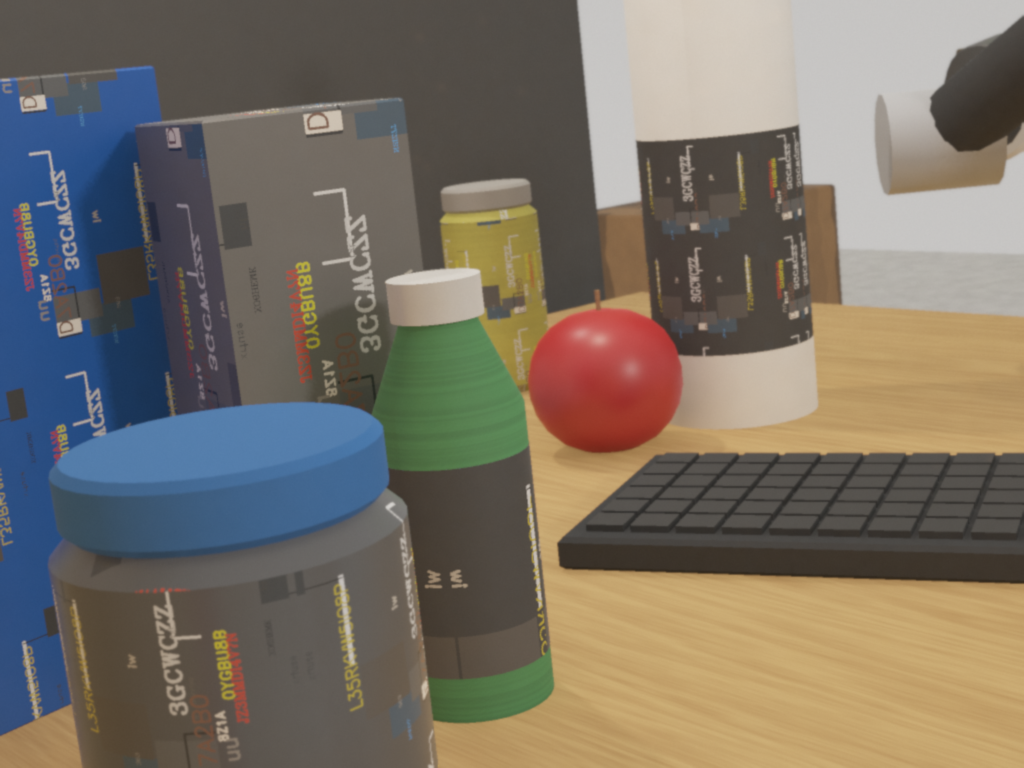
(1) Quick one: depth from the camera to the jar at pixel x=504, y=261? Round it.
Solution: approx. 38 in
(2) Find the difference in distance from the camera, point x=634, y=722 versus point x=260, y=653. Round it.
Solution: approx. 8 in
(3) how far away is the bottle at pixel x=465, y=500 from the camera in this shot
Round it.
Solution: approx. 19 in
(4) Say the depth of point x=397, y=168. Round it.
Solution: approx. 21 in
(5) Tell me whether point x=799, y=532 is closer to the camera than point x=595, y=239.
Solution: yes
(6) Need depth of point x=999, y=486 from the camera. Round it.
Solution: approx. 25 in
